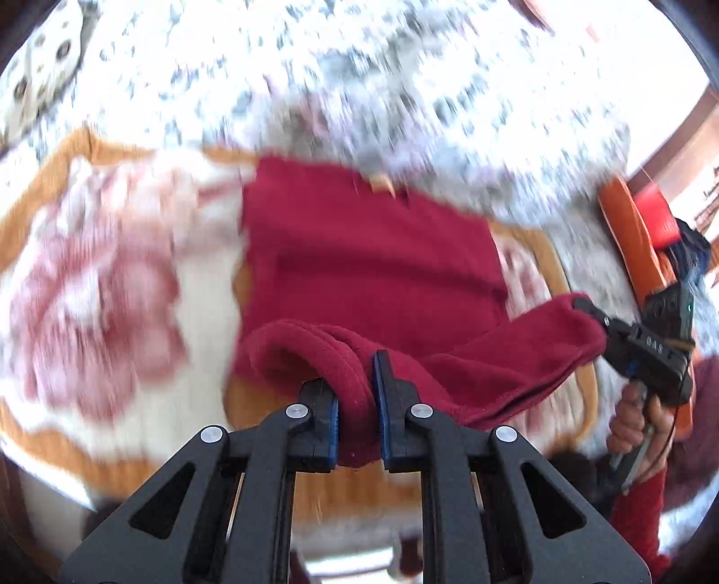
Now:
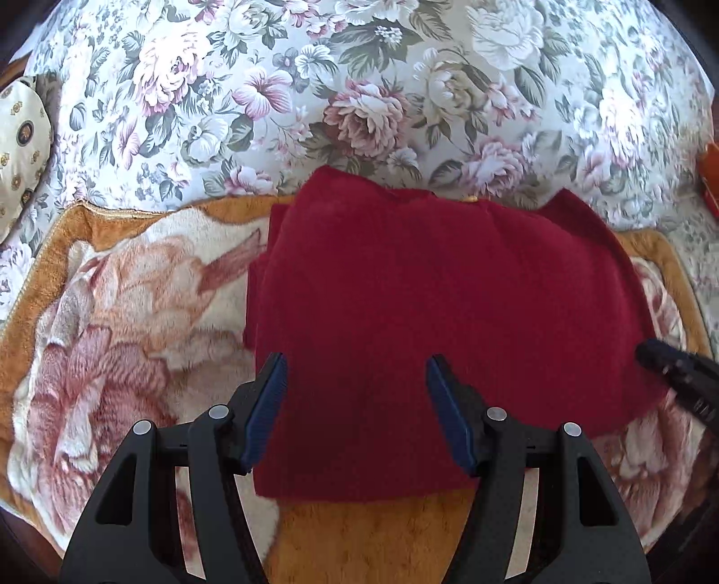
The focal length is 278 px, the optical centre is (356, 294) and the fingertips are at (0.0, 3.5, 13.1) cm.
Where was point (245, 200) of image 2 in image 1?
[230, 151]
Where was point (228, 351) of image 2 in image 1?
[223, 240]
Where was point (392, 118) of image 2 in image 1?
[344, 118]
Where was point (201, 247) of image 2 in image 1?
[198, 174]
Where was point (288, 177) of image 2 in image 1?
[264, 142]
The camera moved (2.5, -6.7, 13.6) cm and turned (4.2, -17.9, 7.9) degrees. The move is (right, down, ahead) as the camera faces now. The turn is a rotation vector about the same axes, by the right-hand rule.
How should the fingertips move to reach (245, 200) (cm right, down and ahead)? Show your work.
Same point in image 1: (230, 151)
Lens distortion: too large to triangulate
Estimated depth ≈ 27.5 cm
Right of the camera ≈ -12.1 cm
Down from the camera ≈ -10.3 cm
Offset = (right, down, depth) − fingertips = (-12.1, -10.3, 27.5) − (0.0, 3.5, 13.1) = (-12.1, -13.8, 14.4) cm
Would closing now pinch that exact spot? no
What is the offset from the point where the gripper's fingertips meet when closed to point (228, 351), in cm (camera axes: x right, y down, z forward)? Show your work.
Same point in image 1: (223, 240)
Lens distortion: too large to triangulate
Estimated depth ≈ 18.3 cm
Right of the camera ≈ -9.2 cm
Down from the camera ≈ 4.2 cm
Offset = (right, down, depth) − fingertips = (-9.2, 4.2, 18.3) − (0.0, 3.5, 13.1) = (-9.2, 0.7, 5.2) cm
Would closing now pinch that exact spot? no
